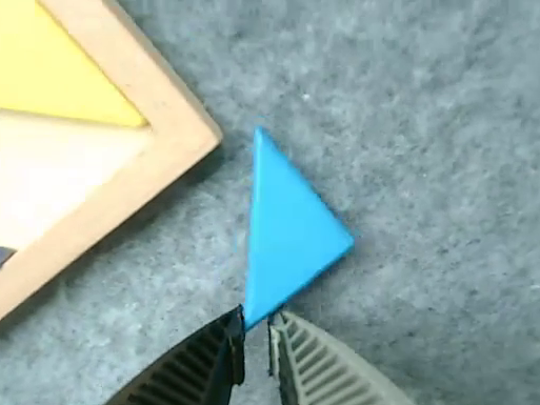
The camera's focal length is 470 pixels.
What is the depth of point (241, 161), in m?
0.11
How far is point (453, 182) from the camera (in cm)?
11.2
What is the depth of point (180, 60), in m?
0.10
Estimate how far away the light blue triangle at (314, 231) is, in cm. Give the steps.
Actual span ≈ 2.4 cm
Endpoints: (249, 228), (351, 234)
Span in pixels = √((351 − 249)² + (234 − 228)²) = 102 px
Depth = focal length × actual span ÷ span in pixels = 470 × 2.4 ÷ 102 = 11.1 cm
